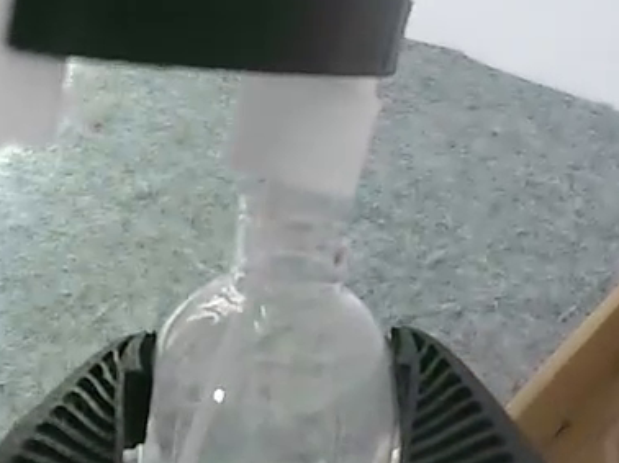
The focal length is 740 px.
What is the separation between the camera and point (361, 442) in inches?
5.05

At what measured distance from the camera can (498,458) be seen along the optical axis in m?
0.095

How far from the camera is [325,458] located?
0.418 feet

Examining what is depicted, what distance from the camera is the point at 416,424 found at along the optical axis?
0.342ft

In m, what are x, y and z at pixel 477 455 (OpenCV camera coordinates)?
(0.021, 0.029, 0.096)

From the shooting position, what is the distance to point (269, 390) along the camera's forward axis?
0.396 feet

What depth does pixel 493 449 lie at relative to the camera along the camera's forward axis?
0.319ft

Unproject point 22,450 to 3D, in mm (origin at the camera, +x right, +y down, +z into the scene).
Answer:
(-36, 27, 93)

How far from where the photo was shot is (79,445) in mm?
97

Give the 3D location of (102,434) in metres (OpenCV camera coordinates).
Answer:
(-0.028, 0.027, 0.101)

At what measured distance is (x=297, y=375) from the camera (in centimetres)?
12.1

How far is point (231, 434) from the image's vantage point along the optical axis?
0.402 feet
